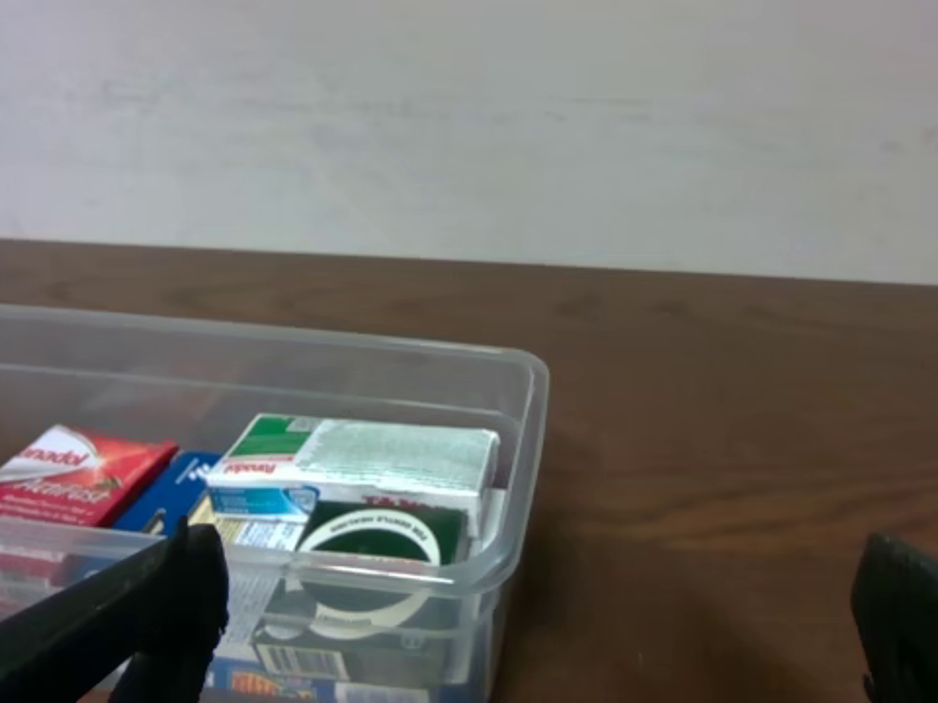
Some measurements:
(1) How far is the container at (x=135, y=377) from where the picture was taken?
Solution: From the viewpoint of this photo, the container at (x=135, y=377) is 31 cm away.
(2) Checking alignment with the container at (x=135, y=377): does the arm go left or right?
Solution: To reach the container at (x=135, y=377), the hand has to go left.
